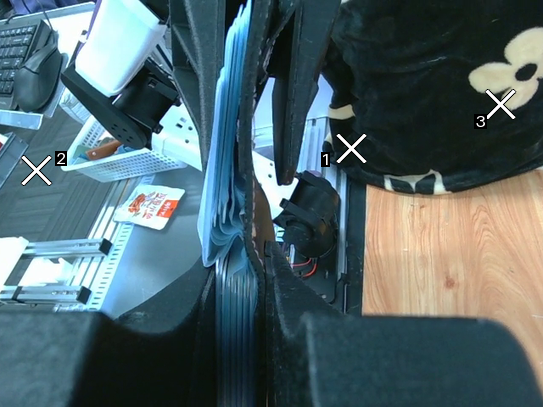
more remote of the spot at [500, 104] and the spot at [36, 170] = The spot at [36, 170].
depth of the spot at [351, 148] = 63.3 centimetres.
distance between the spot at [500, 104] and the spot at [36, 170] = 333.9 centimetres.
